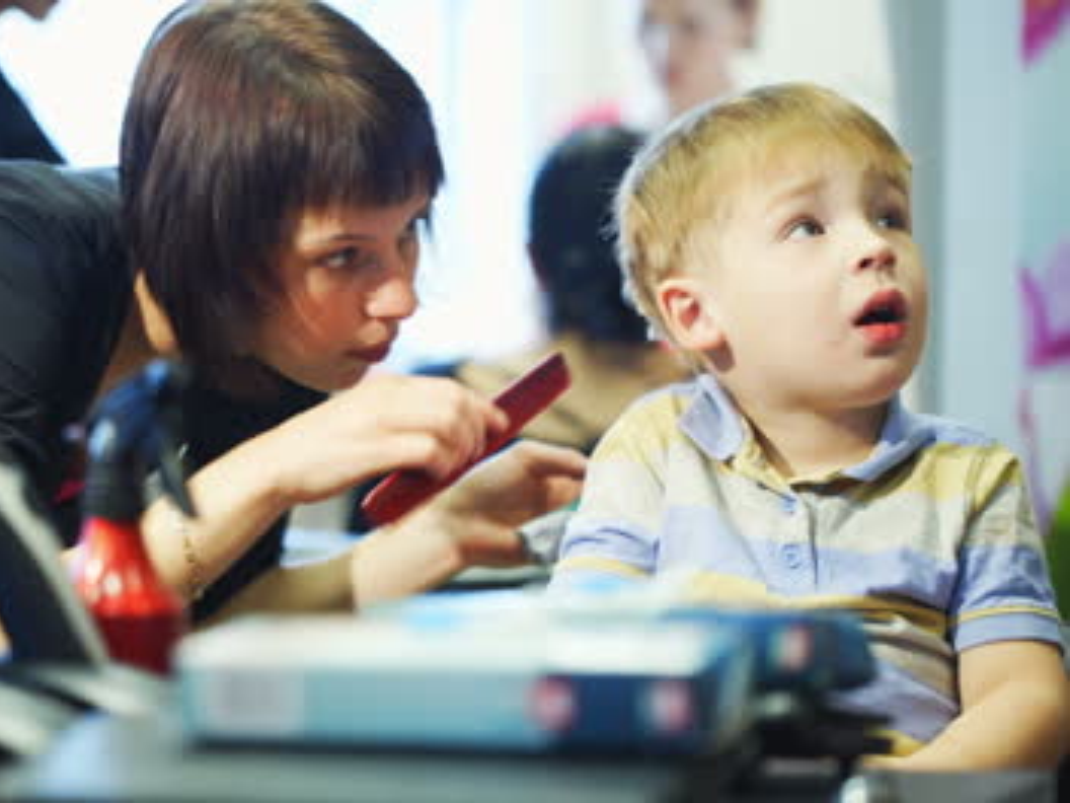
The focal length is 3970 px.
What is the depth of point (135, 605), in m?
1.692
